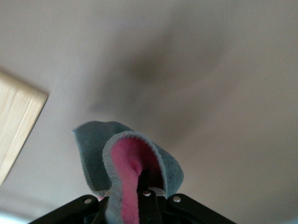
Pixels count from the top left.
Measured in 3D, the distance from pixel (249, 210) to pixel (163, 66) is 53.5 centimetres.
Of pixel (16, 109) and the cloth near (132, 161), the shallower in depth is the cloth near (132, 161).
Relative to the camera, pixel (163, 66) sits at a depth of 26.9 centimetres.
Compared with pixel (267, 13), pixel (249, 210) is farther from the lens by 31.3 centimetres.
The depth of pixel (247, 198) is 49.7 centimetres.
